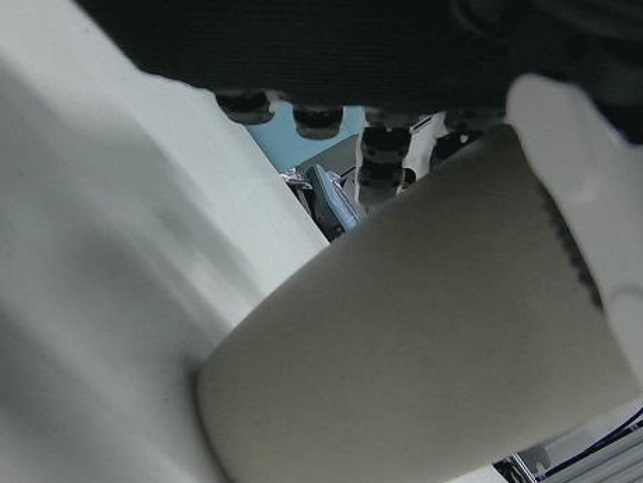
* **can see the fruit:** No
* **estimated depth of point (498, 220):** 5 in
